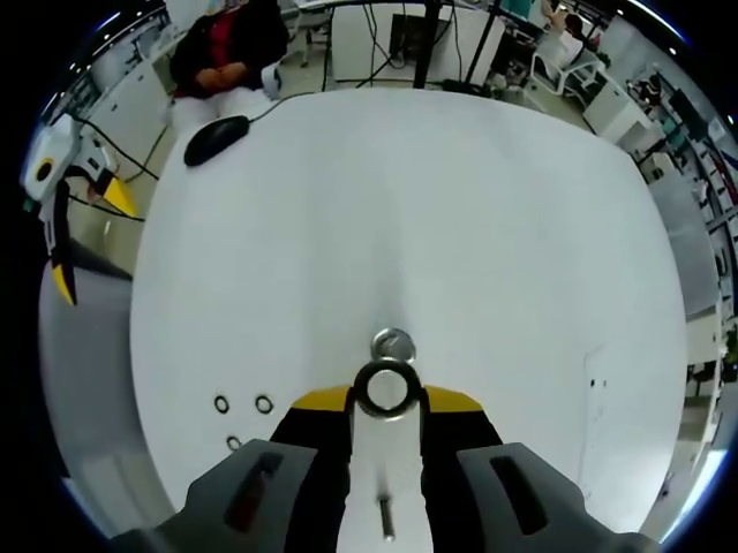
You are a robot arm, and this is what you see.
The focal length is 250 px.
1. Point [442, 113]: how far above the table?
0.0 inches
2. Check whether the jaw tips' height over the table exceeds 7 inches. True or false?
false
